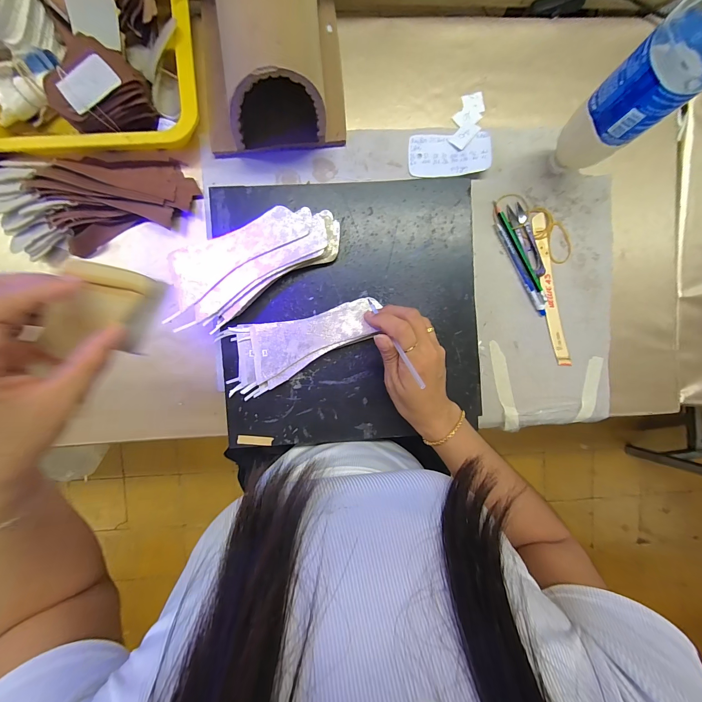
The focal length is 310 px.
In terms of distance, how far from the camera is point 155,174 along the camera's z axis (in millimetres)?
382

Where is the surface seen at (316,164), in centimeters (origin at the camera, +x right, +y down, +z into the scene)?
(-4.4, -23.7, 39.5)

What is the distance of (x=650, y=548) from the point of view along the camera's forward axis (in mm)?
1231

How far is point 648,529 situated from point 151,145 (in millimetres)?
1918

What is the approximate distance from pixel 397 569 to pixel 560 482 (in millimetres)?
1323

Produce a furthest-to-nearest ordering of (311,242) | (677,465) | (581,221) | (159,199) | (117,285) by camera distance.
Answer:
1. (677,465)
2. (581,221)
3. (159,199)
4. (311,242)
5. (117,285)

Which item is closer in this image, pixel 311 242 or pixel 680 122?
pixel 311 242

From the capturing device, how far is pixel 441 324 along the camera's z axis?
370mm

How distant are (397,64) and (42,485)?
0.56 m

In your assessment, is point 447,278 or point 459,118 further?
point 459,118

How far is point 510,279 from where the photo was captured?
412mm

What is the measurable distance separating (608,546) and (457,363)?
4.705 feet

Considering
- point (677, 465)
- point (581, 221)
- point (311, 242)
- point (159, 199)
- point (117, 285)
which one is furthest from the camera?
point (677, 465)

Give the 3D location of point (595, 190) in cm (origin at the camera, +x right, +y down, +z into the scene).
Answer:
(32.6, -21.4, 41.4)

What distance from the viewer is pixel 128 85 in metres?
0.33

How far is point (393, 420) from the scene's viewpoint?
37.7 cm

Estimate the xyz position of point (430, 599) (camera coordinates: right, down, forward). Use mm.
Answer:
(48, 150, 188)

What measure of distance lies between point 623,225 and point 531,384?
244mm

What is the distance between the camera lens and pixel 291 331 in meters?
0.35

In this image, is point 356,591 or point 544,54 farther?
point 544,54

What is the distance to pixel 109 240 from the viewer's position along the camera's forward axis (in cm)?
40.0

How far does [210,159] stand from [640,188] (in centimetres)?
56.5

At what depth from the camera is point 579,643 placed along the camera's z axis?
0.578 ft
